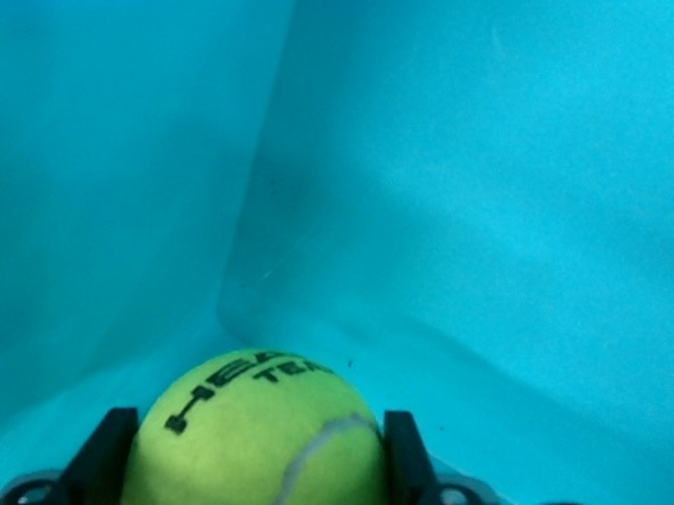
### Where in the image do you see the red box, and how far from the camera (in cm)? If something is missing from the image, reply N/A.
N/A

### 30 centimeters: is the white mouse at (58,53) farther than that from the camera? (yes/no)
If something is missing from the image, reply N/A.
N/A

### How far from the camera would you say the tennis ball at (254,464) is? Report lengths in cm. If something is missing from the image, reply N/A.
Looks like 12.6 centimeters.

